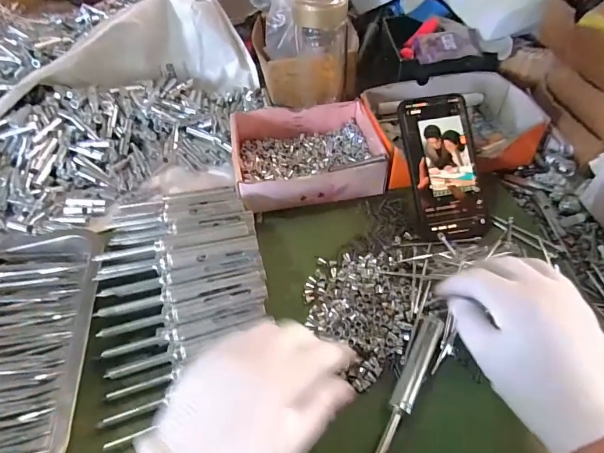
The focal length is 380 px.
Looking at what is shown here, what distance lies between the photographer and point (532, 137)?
0.454m

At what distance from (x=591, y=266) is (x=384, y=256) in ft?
0.675

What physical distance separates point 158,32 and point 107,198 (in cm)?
28.7

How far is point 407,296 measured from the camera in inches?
14.76

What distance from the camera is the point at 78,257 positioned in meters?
0.426

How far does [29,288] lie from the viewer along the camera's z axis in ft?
1.343

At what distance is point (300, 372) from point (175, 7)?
581 mm

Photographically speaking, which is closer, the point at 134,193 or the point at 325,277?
the point at 325,277

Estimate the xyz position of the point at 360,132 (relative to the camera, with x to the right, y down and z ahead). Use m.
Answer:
(0.078, -0.124, 0.506)

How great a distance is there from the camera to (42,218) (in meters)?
0.475

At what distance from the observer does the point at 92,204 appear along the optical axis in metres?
0.486

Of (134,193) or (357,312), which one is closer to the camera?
(357,312)

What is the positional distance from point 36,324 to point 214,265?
19.9 cm

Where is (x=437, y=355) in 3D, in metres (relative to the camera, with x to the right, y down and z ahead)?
(0.119, 0.113, 0.337)

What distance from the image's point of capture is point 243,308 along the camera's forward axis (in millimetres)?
352

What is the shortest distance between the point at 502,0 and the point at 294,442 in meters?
0.566

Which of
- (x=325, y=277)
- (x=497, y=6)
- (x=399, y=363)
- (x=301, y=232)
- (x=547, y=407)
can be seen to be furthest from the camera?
(x=497, y=6)

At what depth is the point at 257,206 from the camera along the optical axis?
1.461 feet

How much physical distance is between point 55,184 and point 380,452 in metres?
0.495

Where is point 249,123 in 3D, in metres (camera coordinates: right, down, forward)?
(-0.070, -0.138, 0.514)

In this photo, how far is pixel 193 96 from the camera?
2.058 feet

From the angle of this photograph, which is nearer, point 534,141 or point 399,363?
point 399,363

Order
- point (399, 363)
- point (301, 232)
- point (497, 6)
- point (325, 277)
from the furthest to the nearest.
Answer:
point (497, 6) → point (301, 232) → point (325, 277) → point (399, 363)
